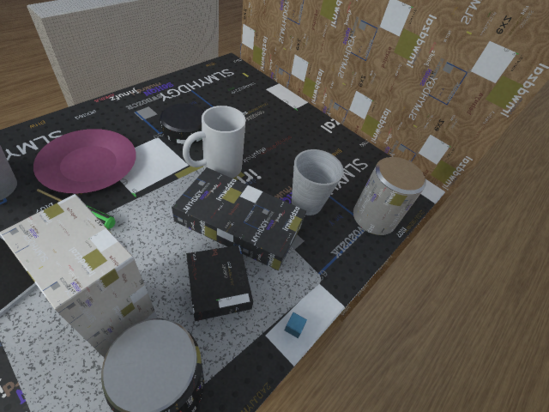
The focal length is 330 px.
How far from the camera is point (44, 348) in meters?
0.36

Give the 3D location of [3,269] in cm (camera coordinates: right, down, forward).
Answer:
(-33.8, 7.8, 40.5)

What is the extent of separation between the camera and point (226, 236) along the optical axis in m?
0.46

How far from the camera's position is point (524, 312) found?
136.3 centimetres

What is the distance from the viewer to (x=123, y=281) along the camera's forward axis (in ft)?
0.88

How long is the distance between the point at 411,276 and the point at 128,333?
4.391 feet

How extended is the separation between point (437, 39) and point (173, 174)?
492mm

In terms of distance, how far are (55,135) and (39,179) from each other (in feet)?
0.40

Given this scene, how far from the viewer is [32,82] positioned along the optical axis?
1868 mm

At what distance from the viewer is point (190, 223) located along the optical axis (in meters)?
0.47

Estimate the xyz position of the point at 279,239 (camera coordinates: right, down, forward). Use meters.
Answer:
(0.007, 0.046, 0.453)

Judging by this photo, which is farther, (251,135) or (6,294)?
(251,135)

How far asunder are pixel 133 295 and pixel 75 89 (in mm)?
1496

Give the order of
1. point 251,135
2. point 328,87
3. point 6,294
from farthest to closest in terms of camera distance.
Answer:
point 328,87 → point 251,135 → point 6,294

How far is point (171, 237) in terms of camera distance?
18.68 inches

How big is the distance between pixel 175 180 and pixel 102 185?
10.8 cm

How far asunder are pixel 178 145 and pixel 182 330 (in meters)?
0.39

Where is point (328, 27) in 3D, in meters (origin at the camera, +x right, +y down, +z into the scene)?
(0.110, -0.361, 0.660)

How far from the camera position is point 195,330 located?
0.40 m

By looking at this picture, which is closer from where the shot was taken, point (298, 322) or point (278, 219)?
point (298, 322)

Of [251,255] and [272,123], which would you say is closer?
[251,255]

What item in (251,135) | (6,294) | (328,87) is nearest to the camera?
(6,294)

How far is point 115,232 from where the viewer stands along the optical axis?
0.47m
